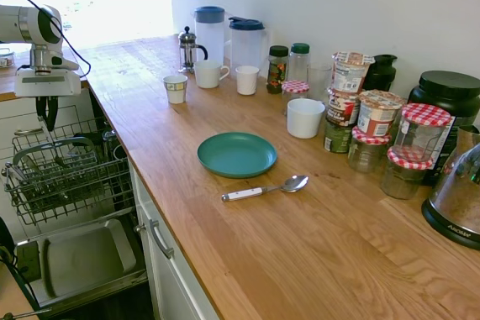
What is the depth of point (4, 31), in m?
0.82
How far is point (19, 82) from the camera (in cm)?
95.6
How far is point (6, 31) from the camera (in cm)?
82.4
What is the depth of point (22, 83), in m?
0.95
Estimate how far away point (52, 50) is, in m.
0.92
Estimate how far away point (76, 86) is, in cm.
93.2
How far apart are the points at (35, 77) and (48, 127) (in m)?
0.15
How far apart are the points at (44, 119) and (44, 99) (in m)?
0.06
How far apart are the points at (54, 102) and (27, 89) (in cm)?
8.8
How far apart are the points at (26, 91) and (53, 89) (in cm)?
9.1
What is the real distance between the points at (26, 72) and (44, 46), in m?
0.10
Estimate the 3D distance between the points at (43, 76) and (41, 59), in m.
0.05
